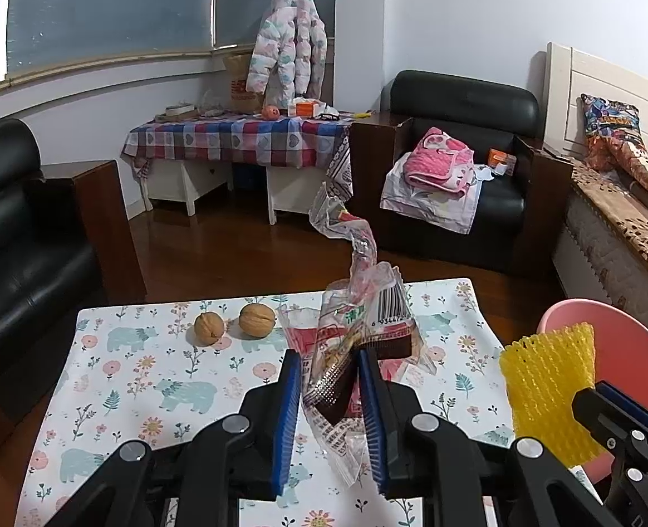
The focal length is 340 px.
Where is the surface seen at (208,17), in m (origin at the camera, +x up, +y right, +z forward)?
(1.762, -0.833, 1.894)

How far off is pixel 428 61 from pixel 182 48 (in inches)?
60.94

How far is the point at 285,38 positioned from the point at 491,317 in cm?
153.3

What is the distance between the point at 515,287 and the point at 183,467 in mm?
1439

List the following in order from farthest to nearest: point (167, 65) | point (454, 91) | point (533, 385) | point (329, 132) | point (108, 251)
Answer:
1. point (167, 65)
2. point (454, 91)
3. point (329, 132)
4. point (108, 251)
5. point (533, 385)

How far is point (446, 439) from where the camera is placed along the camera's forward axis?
67 mm

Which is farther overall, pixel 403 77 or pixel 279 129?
pixel 403 77

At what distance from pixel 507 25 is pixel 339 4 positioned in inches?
37.34

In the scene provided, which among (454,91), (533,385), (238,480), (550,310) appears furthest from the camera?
(454,91)

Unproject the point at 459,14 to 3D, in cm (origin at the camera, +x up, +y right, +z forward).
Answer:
(138.9, 73.5, 142.9)

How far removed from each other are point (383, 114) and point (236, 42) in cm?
127.6

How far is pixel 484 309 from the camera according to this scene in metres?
1.146

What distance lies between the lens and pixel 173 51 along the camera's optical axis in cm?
171.3

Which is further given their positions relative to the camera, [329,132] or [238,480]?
[329,132]

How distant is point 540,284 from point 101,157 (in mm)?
2258

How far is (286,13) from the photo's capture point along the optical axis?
136.1 centimetres

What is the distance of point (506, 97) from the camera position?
144.8 cm

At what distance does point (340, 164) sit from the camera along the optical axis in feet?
4.492

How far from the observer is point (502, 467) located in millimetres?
62

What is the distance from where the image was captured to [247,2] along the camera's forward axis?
1.814 metres

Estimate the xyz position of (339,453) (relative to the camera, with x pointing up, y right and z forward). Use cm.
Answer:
(-7.0, 0.5, 11.4)

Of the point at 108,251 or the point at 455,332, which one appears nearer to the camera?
the point at 455,332

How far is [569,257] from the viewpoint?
106.8cm
